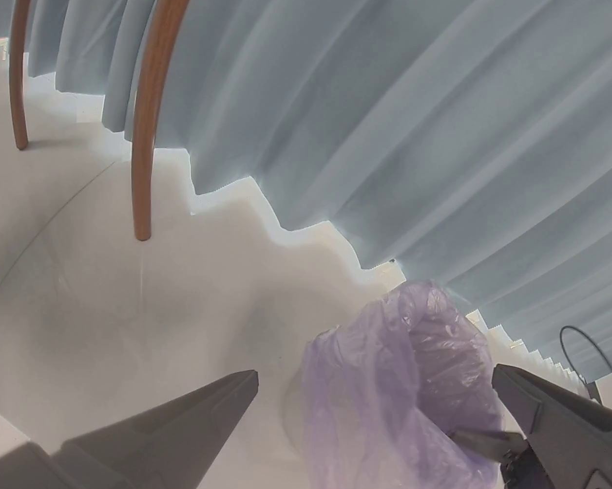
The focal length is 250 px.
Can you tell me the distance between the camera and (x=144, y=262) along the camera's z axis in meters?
0.384

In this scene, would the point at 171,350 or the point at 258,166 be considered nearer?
the point at 171,350

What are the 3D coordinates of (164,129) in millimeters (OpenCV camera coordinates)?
(-269, -207, 433)

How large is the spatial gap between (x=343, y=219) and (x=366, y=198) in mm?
84

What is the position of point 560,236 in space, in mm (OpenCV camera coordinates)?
(590, -21, 403)

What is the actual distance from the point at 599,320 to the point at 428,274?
3.118 feet

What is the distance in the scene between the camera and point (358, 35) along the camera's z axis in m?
0.306

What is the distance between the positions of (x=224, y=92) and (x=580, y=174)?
0.623 m

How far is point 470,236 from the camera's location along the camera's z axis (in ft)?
1.545

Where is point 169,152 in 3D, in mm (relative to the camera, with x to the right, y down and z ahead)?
(-291, -189, 502)

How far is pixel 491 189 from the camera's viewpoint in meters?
0.420

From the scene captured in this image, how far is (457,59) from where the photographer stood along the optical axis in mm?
270

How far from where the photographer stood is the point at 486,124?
318 millimetres

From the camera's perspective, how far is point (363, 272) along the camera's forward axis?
1.976 ft

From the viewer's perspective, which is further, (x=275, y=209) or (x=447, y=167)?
(x=275, y=209)

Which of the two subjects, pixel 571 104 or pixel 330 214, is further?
pixel 330 214

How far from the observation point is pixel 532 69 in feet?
0.782

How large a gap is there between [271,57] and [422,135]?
28.0 centimetres

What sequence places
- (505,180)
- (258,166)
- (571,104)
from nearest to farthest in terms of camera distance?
(571,104)
(505,180)
(258,166)

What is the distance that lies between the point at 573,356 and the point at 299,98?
5.700ft

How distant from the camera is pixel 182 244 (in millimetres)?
435

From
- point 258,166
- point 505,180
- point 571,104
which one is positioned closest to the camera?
point 571,104

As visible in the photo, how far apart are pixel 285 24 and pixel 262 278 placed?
1.304ft
